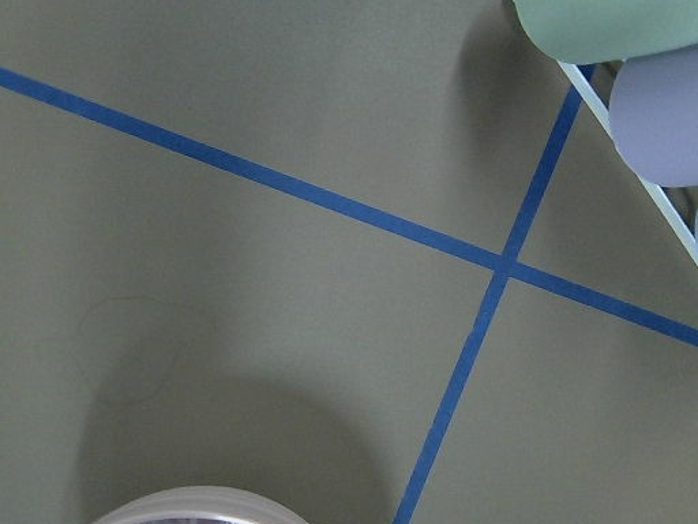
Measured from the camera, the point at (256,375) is 0.382 m away.
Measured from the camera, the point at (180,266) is 0.371 m away.
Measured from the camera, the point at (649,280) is 0.390 m away.
